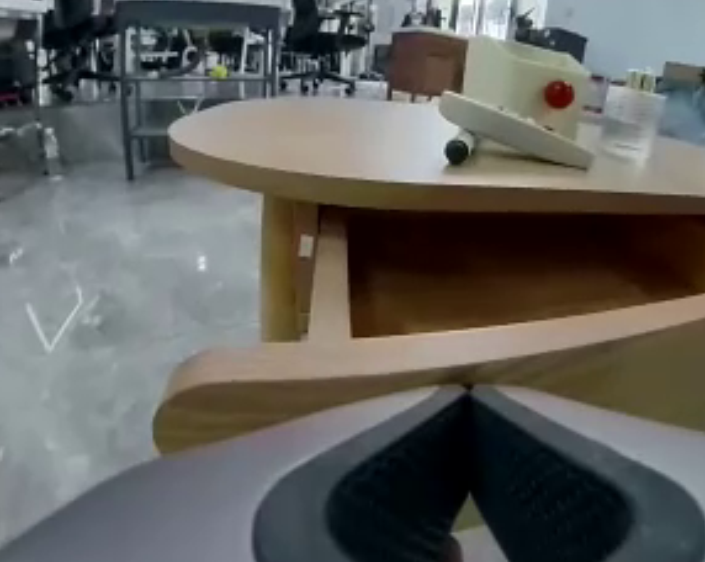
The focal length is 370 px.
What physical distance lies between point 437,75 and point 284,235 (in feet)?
6.54

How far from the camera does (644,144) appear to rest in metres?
0.30

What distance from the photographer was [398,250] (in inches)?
13.14

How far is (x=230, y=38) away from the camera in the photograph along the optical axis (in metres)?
3.55

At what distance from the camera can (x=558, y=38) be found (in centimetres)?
261.8

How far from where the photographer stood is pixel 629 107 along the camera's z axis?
0.29 metres

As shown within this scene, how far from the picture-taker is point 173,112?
172.0 centimetres

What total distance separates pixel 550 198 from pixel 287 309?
21.0 cm

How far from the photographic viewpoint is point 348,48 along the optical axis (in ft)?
8.34

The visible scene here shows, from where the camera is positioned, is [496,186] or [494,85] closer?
[496,186]

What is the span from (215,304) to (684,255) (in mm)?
881

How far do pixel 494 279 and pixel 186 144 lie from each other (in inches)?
9.88

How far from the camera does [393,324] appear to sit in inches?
9.96

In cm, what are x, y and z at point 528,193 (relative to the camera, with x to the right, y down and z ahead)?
(9.8, -4.8, 19.0)

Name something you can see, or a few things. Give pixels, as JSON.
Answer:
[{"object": "coffee table", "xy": [398, 158]}]

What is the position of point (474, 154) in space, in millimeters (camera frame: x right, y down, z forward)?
(88, -94, 256)

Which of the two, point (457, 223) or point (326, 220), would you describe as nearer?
point (326, 220)

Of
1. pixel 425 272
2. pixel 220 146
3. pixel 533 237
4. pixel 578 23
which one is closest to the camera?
pixel 220 146
